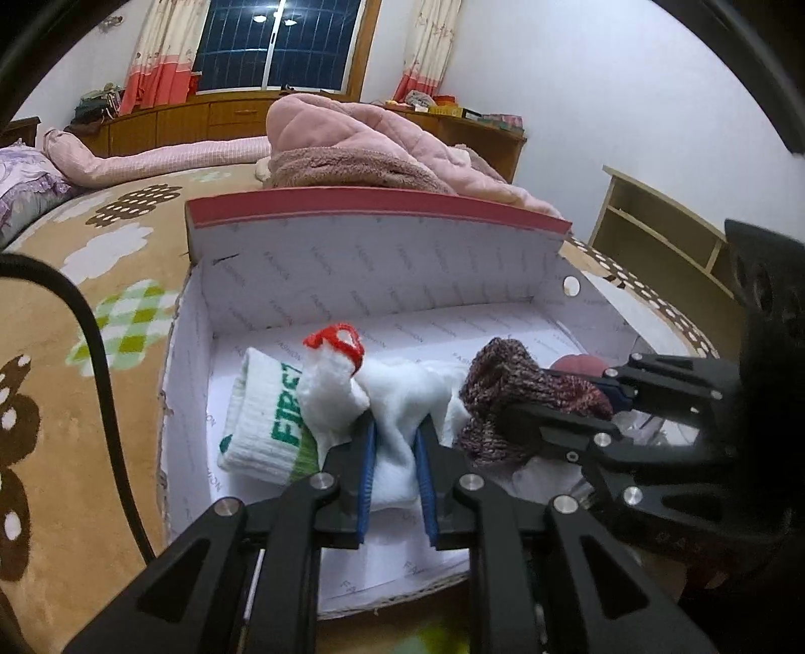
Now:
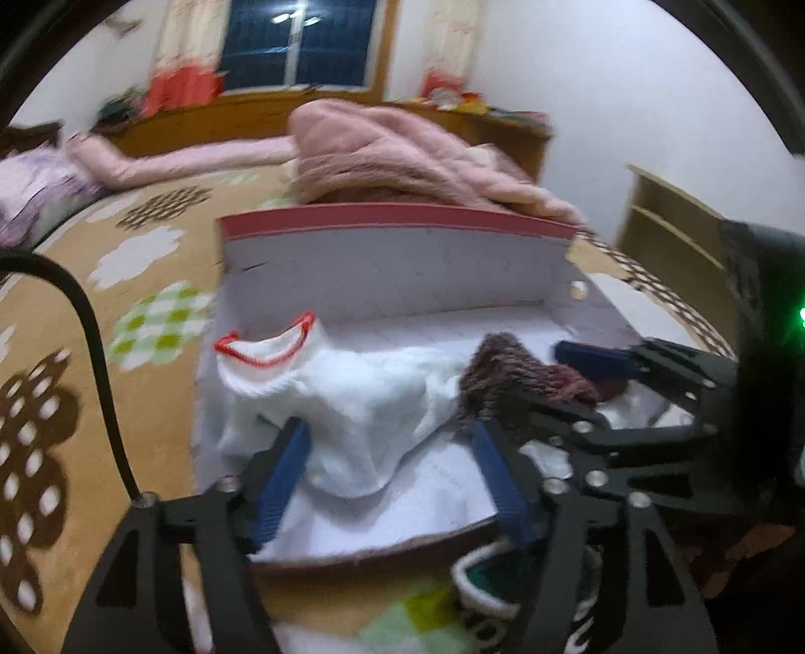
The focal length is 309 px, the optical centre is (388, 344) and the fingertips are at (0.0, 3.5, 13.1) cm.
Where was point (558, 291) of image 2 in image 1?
[550, 287]
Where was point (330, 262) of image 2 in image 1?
[310, 253]
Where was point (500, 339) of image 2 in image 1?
[506, 345]
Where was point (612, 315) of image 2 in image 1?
[606, 312]
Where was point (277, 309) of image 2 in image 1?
[250, 304]
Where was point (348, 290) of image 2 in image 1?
[329, 284]
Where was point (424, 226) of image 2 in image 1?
[414, 214]
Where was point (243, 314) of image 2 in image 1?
[212, 310]
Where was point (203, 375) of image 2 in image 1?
[164, 382]
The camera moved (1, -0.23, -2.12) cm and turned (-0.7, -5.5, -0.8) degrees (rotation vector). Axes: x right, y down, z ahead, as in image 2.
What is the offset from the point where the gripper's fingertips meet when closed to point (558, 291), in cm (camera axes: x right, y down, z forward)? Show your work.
Same point in image 1: (550, 287)
Lens distortion: too large to triangulate
Estimated depth ≈ 26.0 cm
Right of the camera ≈ 16.2 cm
Down from the camera ≈ -5.1 cm
Offset = (right, down, depth) - fingertips = (16.2, -5.1, 26.0) - (0.0, 3.5, 13.1) = (16.2, -8.6, 12.9) cm
Would closing now pinch that exact spot? no
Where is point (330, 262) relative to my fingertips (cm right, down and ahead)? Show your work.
Same point in image 1: (310, 253)
Lens distortion: too large to triangulate
Estimated depth ≈ 19.4 cm
Right of the camera ≈ -3.8 cm
Down from the camera ≈ -5.3 cm
Offset = (right, down, depth) - fingertips = (-3.8, -5.3, 19.4) - (0.0, 3.5, 13.1) = (-3.8, -8.8, 6.3) cm
Would closing now pinch that exact spot? no
